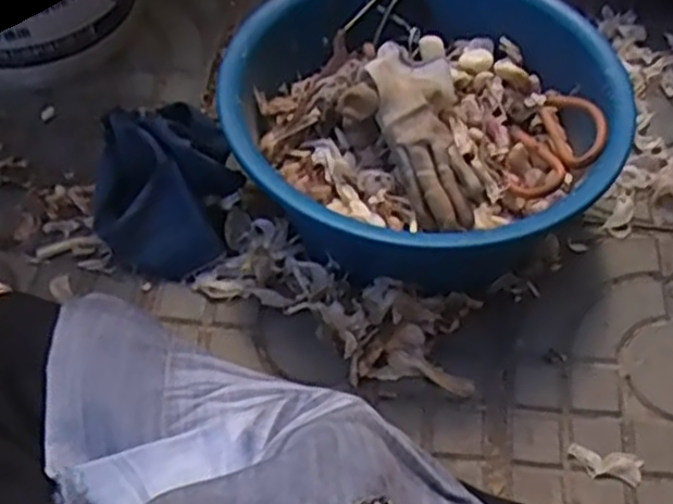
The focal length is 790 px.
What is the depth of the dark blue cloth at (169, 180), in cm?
70.8
